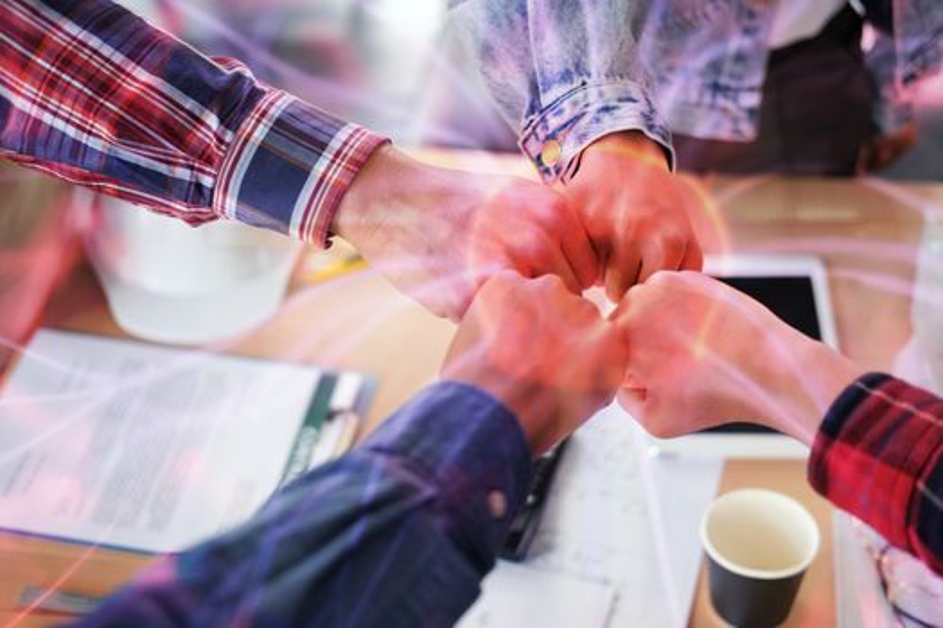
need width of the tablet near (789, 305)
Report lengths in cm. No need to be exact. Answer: 16
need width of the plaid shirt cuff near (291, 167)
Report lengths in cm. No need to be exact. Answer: 10
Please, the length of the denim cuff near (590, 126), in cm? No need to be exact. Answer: 10
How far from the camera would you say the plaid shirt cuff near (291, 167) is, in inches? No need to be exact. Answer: 39
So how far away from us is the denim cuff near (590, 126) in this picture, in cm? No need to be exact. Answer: 105
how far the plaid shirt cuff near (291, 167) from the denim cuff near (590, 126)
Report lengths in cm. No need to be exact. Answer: 21
